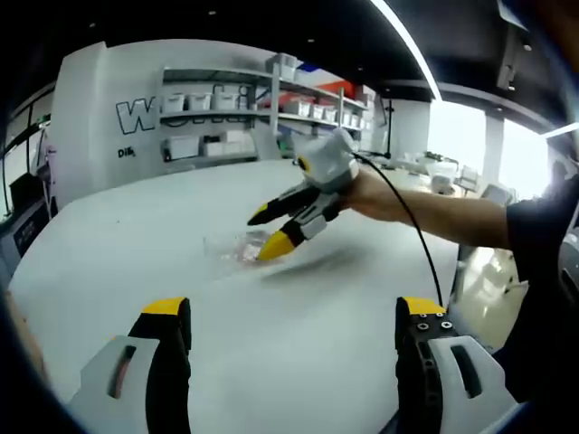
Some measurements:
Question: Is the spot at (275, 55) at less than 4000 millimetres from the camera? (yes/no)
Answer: yes

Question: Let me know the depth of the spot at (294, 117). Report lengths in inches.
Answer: about 100.9 inches

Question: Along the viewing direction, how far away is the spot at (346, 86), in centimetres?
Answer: about 349.4 centimetres

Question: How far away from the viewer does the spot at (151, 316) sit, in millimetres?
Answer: about 70 millimetres

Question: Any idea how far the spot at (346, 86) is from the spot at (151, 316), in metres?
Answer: about 4.754 metres

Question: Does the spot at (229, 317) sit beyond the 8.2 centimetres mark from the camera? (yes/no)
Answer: yes

